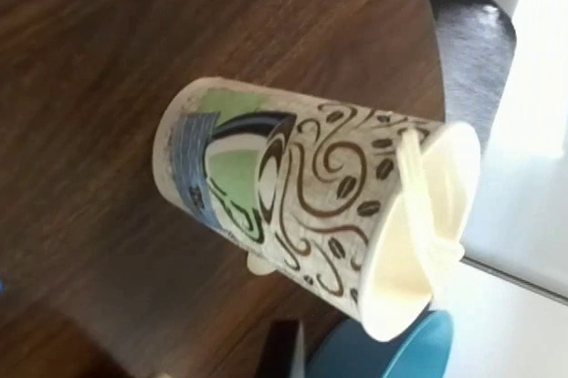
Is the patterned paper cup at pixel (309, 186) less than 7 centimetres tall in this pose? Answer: No
